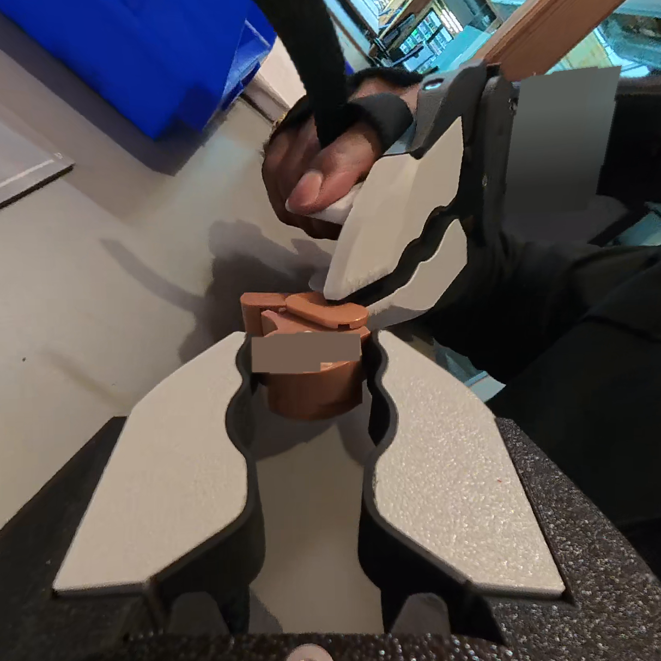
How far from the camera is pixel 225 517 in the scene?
0.07 metres

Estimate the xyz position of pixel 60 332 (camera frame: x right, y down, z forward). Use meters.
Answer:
(-0.100, 0.002, 0.158)

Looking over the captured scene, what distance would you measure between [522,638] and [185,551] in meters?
0.05

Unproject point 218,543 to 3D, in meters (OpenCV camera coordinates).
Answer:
(-0.017, 0.033, 0.063)

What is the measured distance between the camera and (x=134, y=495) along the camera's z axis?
0.232 ft

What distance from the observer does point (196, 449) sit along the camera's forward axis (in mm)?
81

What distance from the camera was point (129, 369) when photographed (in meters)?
0.17

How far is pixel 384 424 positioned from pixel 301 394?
30 millimetres

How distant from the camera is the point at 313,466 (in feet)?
0.70

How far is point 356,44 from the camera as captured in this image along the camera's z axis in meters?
3.42

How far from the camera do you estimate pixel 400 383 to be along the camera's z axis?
103mm

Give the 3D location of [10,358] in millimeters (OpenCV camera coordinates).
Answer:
(-105, 10, 140)

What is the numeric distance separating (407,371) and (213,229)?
20.4 centimetres

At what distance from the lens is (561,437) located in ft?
1.03

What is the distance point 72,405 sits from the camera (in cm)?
14.5
